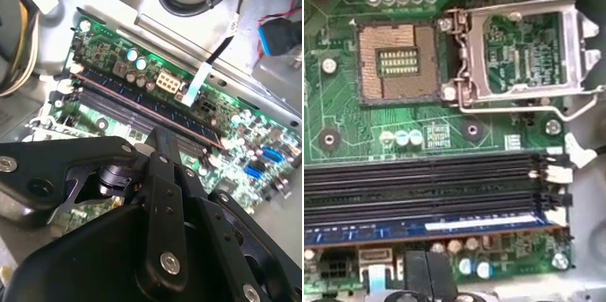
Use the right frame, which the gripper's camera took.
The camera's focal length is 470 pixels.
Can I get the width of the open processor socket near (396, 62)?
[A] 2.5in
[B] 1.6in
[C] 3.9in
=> B
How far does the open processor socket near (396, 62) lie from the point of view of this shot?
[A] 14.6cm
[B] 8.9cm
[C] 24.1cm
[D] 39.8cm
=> C
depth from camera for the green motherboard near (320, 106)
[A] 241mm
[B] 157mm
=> A
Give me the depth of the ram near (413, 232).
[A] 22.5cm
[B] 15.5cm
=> A
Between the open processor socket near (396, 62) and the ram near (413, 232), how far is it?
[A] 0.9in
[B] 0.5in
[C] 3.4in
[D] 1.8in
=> C
